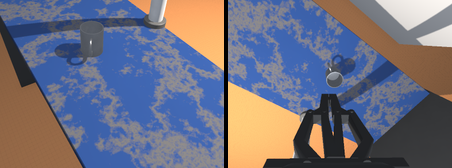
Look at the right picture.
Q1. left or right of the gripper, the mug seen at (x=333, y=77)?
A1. To grasp the mug seen at (x=333, y=77), the jaws have to slide right.

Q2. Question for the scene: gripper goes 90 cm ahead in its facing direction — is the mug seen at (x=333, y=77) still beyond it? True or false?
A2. false

